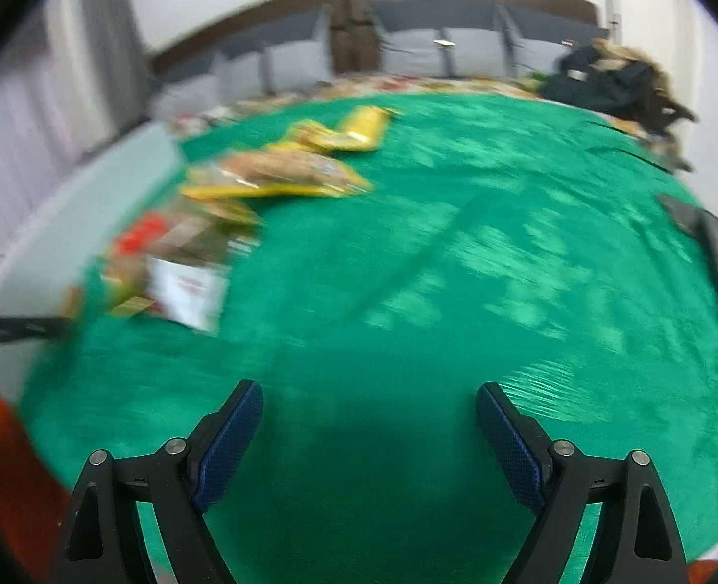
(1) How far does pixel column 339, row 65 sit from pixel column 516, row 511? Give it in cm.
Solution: about 157.3 centimetres
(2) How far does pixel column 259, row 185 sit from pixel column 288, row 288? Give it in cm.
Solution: about 9.4 centimetres
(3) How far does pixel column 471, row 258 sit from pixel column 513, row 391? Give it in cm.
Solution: about 8.8 centimetres
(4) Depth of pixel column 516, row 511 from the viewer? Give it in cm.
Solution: about 8.6 centimetres
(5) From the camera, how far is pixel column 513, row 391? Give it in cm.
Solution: about 12.1 centimetres
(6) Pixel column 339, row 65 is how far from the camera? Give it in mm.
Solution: about 1138 millimetres
